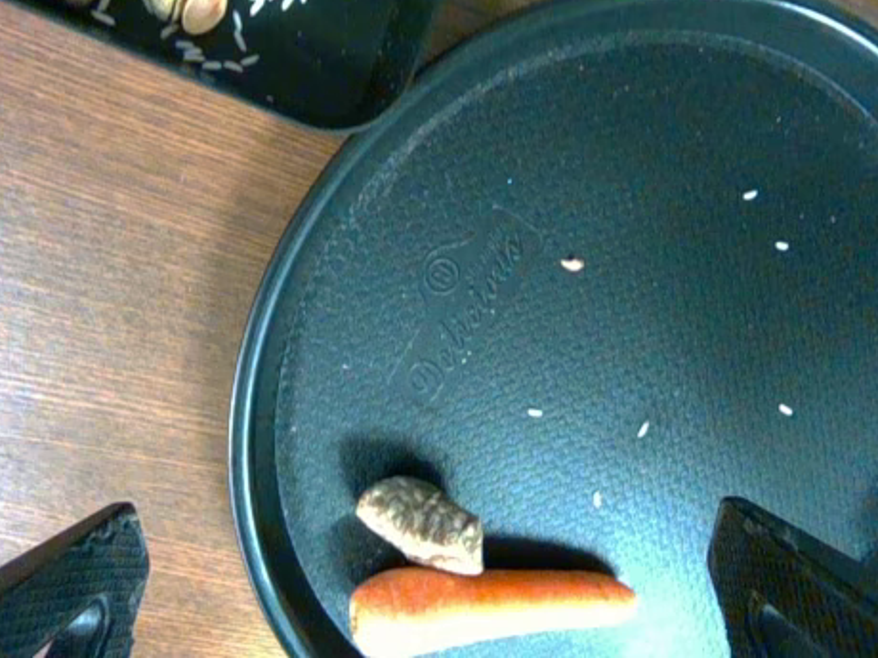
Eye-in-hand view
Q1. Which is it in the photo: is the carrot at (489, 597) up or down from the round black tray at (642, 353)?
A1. Down

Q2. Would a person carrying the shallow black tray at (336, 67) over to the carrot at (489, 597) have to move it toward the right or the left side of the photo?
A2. Right

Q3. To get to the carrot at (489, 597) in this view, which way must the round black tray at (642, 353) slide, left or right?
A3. Left

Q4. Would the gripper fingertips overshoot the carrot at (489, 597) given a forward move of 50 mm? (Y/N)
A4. N

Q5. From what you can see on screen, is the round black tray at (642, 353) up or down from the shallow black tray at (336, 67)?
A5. Down

